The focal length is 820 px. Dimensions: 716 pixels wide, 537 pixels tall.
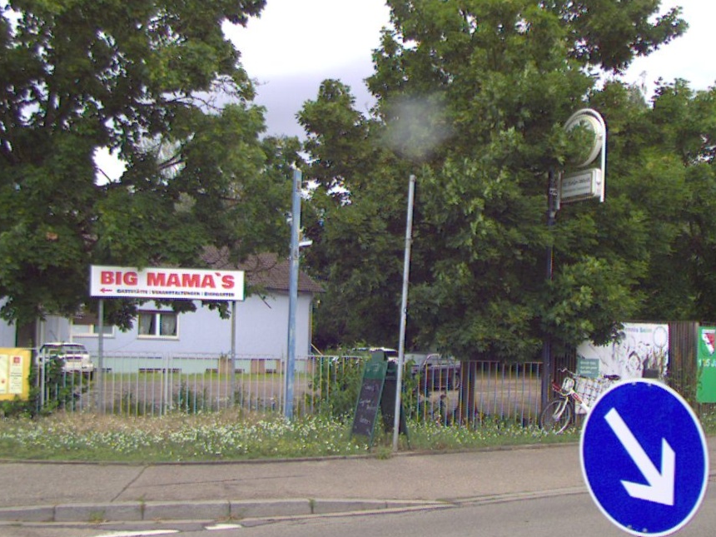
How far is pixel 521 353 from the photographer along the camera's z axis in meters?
14.2

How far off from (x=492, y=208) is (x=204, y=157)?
16.3ft

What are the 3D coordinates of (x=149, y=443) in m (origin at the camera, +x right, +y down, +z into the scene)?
(-2.60, 2.09, 10.00)

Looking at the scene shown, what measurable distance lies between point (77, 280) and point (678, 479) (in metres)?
13.7

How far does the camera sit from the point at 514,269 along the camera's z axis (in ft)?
51.7

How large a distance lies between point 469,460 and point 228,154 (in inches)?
233

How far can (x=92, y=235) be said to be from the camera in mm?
13947

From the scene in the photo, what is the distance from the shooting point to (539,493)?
846 centimetres

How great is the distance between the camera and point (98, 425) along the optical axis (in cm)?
1104

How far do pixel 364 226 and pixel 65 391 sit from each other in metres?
5.66

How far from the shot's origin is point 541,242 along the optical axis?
1402 centimetres

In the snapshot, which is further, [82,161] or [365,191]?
[365,191]

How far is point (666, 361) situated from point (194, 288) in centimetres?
948

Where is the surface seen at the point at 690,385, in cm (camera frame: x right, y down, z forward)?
(673, 231, 1675)

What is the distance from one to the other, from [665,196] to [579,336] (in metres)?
3.01

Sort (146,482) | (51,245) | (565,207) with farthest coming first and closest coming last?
(565,207), (51,245), (146,482)

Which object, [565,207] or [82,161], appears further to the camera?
[565,207]

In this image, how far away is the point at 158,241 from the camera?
44.4 feet

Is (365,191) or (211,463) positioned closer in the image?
(211,463)

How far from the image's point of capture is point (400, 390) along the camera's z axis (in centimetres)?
1295

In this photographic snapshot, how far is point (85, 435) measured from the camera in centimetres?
1030

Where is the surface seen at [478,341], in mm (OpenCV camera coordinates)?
(1944, 1160, 13361)

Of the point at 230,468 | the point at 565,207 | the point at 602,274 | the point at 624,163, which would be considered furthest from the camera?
the point at 624,163
